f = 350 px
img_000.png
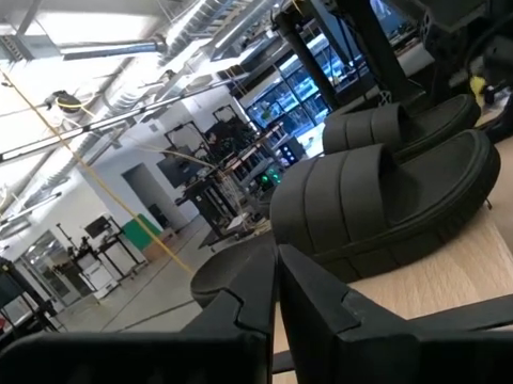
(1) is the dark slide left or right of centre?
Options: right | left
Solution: right
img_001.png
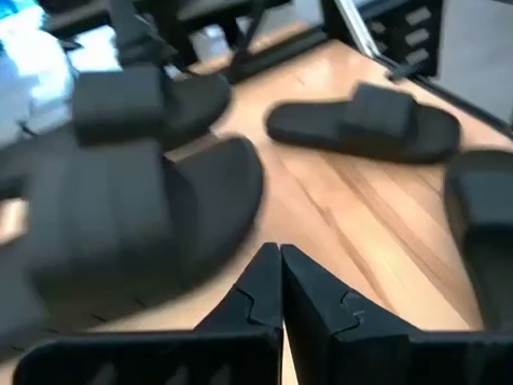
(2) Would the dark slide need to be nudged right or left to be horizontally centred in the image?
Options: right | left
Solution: right
